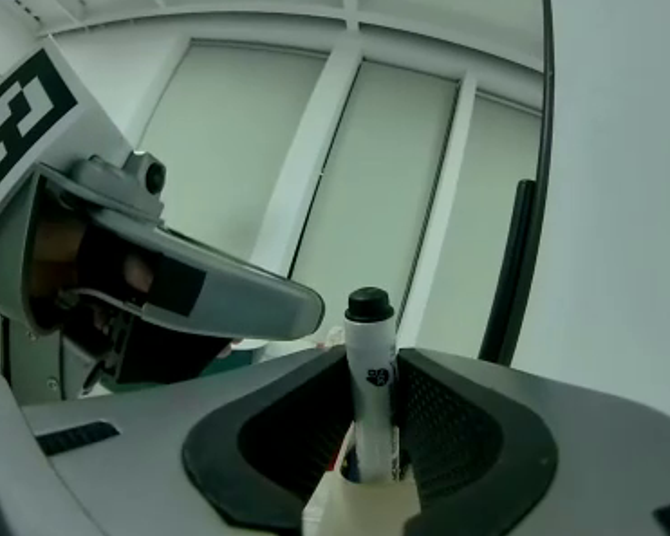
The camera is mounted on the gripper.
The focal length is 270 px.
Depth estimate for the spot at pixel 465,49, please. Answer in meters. 1.42 metres.
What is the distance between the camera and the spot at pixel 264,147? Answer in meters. Somewhere near 1.86 metres.
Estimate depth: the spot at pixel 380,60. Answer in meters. I'd estimate 1.66 metres.
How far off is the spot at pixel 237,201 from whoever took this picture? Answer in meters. 1.92 metres from the camera.
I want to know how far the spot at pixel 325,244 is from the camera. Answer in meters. It's roughly 1.88 metres from the lens.
